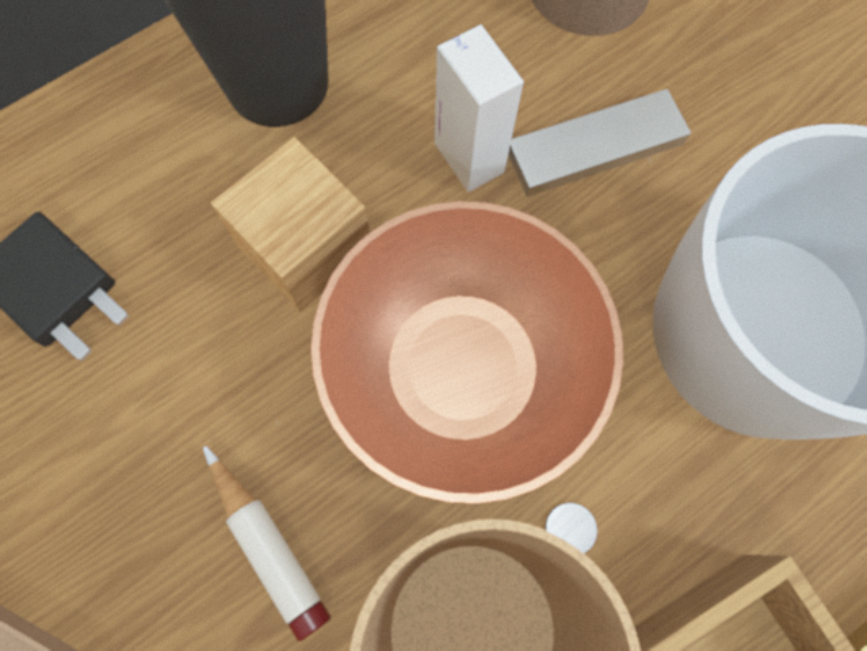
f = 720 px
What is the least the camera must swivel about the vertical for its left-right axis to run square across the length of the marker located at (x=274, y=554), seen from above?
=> 37 deg
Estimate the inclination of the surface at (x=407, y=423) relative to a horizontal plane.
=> 37 deg
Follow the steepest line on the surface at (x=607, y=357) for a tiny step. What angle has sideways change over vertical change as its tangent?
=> 17 deg
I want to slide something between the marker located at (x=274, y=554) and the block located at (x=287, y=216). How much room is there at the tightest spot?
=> 2.8 inches
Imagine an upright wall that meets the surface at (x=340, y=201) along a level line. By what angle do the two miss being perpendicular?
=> 0 deg
